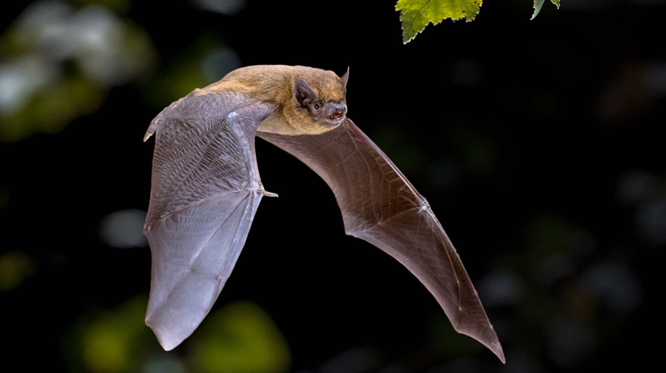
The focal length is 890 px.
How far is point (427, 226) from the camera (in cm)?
30.6
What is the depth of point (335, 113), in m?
0.264
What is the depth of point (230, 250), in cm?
23.2
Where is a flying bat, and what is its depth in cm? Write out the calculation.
Location: (234, 193)
Edges: (154, 166), (450, 241)
Size in the image = sqrt((450 - 154)^2 + (241 - 166)^2) = 305 px
Physical size ≈ 9.0 cm
Depth = focal length * physical size / size in the image = 890 * 9.0 / 305 = 26.3 cm
